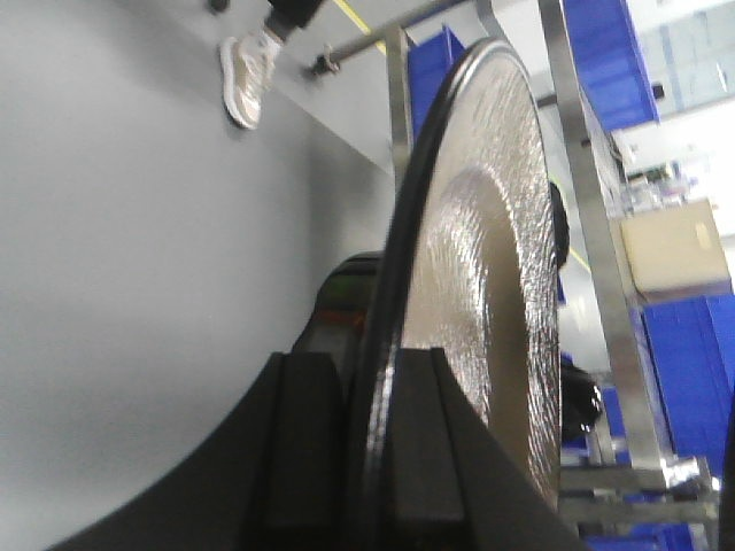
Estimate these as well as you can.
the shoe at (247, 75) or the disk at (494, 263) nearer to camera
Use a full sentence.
Measured from the camera, the closer of the shoe at (247, 75) and the disk at (494, 263) is the disk.
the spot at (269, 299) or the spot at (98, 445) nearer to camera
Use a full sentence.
Measured from the camera, the closer of the spot at (269, 299) and the spot at (98, 445) is the spot at (98, 445).
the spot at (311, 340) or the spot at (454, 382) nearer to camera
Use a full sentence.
Measured from the camera, the closer of the spot at (311, 340) and the spot at (454, 382) is the spot at (454, 382).
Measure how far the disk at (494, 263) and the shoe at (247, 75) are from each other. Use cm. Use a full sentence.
Going straight from the disk at (494, 263) to the shoe at (247, 75) covers 147.8 cm.
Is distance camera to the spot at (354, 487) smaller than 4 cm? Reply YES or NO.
NO
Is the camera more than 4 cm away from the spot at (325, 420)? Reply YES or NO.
YES
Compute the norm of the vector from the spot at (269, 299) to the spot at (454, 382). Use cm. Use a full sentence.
The estimated distance from the spot at (454, 382) to the spot at (269, 299) is 147.7 cm.
